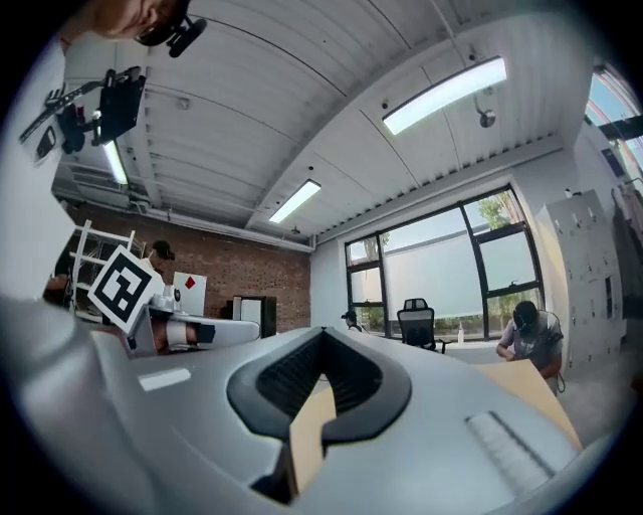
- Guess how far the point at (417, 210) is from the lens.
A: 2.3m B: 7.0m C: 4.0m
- A: 2.3m
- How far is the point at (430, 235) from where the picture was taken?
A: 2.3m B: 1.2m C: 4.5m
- A: 2.3m
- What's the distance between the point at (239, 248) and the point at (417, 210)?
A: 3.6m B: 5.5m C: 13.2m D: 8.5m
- A: 3.6m
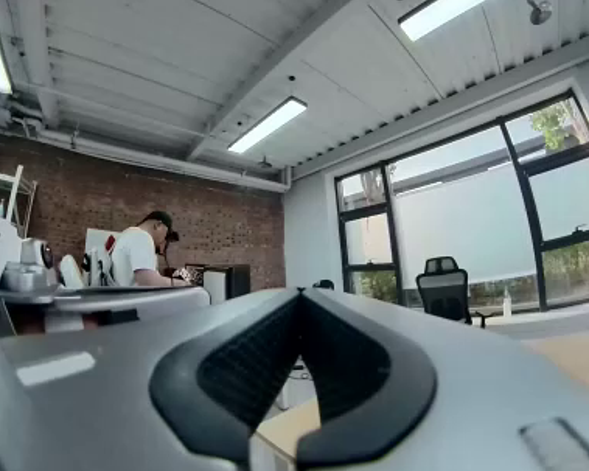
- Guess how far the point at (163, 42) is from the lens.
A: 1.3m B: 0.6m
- A: 1.3m
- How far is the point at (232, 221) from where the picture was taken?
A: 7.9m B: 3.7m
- B: 3.7m
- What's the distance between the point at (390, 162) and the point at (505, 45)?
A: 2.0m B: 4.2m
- A: 2.0m
